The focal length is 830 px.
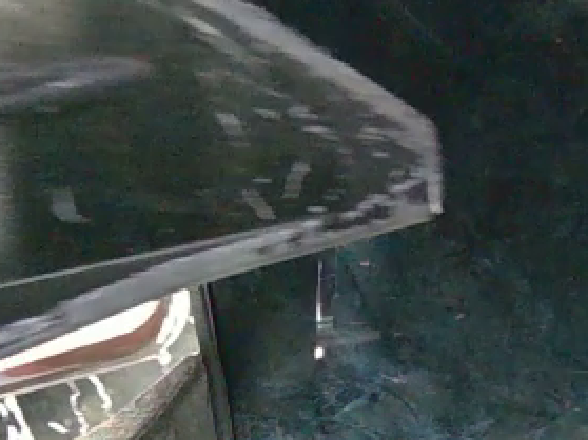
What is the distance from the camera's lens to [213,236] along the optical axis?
0.312 ft

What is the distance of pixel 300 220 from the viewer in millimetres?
97

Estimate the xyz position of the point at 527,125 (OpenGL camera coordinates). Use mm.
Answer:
(33, 13, -113)

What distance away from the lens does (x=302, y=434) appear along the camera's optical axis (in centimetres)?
14.5

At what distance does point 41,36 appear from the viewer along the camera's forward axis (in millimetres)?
86

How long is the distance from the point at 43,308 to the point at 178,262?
15 millimetres

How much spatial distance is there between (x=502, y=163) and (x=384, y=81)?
0.020m

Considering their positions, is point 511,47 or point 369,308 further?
point 369,308

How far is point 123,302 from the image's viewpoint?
95 mm

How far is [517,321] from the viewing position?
127 millimetres

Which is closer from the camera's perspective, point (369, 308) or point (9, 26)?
point (9, 26)

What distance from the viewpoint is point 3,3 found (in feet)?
0.277

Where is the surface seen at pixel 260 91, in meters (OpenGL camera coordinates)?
(-0.003, 0.014, -0.091)

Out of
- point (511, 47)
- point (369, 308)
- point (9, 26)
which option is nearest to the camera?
point (9, 26)

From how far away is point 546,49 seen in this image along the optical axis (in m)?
0.108

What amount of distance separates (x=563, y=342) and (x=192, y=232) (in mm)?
66

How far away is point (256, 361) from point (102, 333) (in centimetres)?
11.9

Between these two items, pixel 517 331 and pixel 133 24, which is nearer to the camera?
pixel 133 24

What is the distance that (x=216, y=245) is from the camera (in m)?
0.096

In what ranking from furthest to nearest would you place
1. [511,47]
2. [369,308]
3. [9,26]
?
1. [369,308]
2. [511,47]
3. [9,26]

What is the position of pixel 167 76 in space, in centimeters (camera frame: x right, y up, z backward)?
(-1.2, 1.4, -8.8)

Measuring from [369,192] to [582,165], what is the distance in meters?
0.036

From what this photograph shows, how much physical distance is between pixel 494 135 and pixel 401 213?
24 millimetres
